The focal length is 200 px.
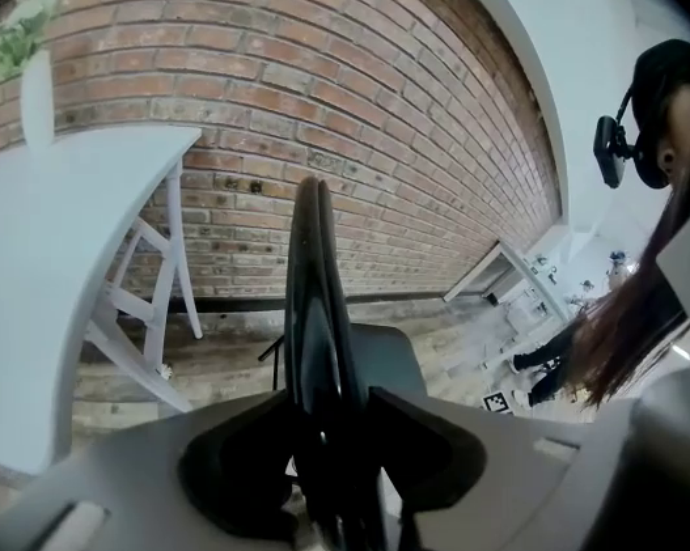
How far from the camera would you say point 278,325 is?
912 millimetres

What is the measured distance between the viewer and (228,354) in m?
0.709

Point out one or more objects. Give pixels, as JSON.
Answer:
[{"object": "backrest", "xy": [314, 291]}]

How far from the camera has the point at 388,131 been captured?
0.543m

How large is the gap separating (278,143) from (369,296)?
0.995 meters

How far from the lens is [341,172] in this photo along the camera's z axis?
1.957 feet

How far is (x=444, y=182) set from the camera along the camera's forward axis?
77.8cm

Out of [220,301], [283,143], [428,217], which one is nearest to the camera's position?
[283,143]

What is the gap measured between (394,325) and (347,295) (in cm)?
39.9

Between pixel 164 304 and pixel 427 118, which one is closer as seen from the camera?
pixel 164 304

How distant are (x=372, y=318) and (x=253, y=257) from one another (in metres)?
0.818

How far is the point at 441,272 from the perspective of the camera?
143.1 centimetres

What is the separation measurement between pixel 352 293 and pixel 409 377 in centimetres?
70.1

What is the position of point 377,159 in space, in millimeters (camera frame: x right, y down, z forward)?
(109, -382, 604)

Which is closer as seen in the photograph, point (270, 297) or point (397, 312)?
point (270, 297)

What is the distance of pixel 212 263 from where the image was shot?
2.117ft

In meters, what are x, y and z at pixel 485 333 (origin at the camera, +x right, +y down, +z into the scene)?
(1.464, 0.570, 1.780)

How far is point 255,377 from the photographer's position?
0.693m
